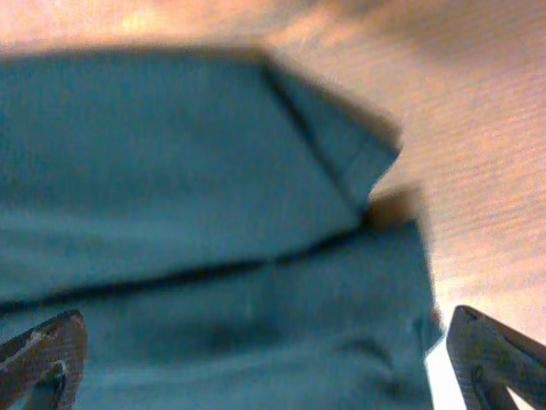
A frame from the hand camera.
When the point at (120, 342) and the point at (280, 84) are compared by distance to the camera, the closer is the point at (280, 84).
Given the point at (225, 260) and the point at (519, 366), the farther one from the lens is the point at (225, 260).
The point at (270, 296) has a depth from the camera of twenty-three centimetres.
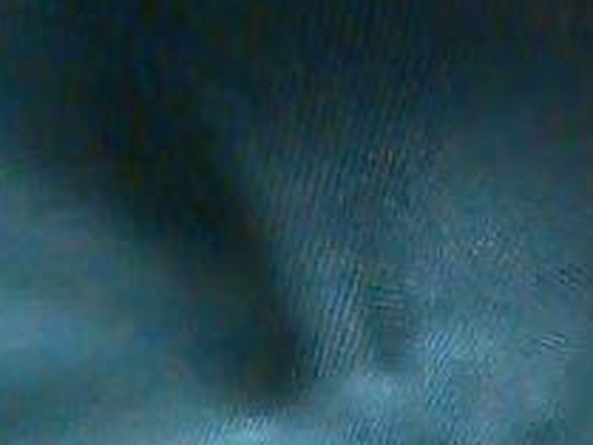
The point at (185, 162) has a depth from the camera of thirteen centimetres.
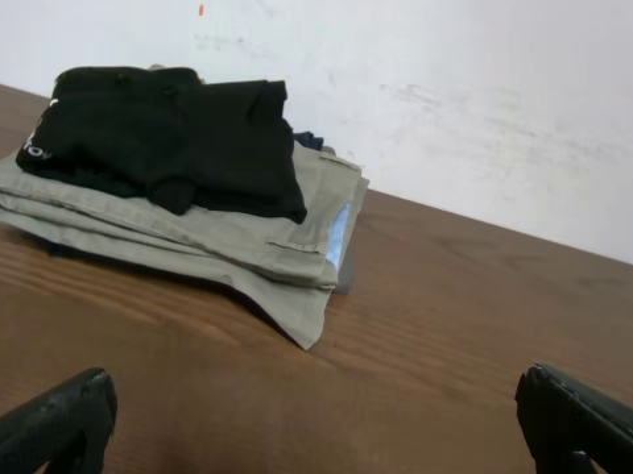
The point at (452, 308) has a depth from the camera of forty-two centimetres.
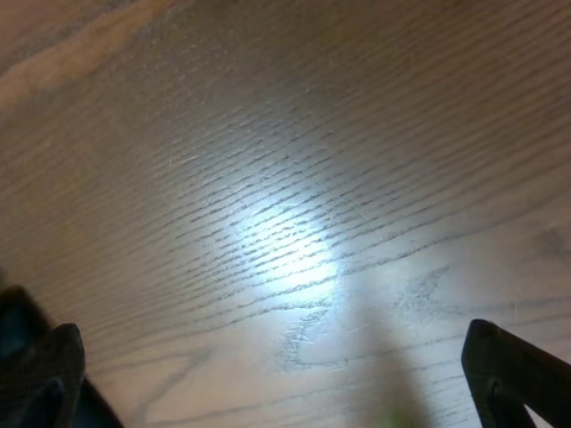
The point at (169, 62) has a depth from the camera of eighteen centimetres.
